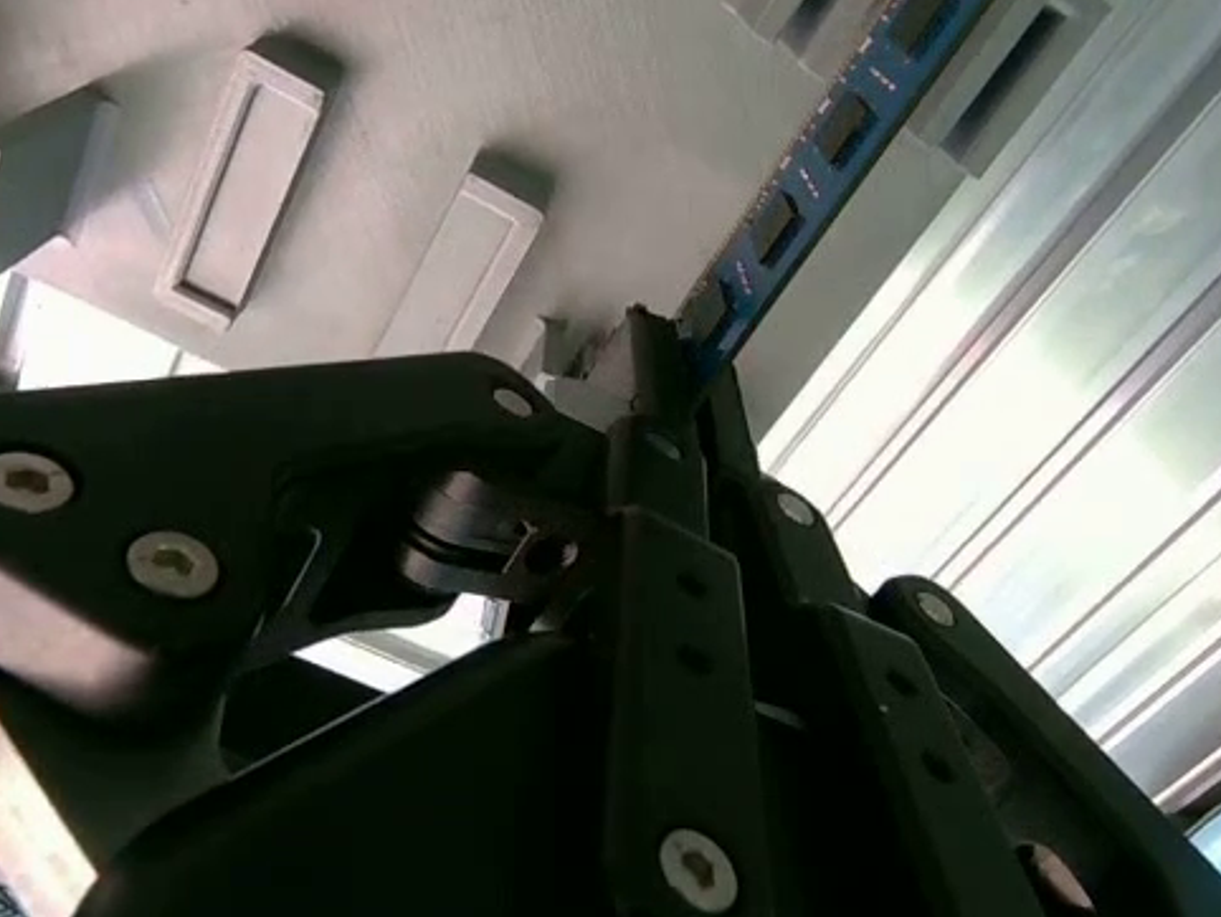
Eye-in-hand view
> What's the biggest dimension of the grey holder block at (x=282, y=82)? (in cm) Tell me briefly.
About 6.0cm, I think.
> Exceeds 4cm in width: the grey holder block at (x=282, y=82)?
No.
> What depth would a depth sensor at the camera report for the grey holder block at (x=282, y=82)? (in cm) Tell me briefly.
Somewhere near 18.7cm.
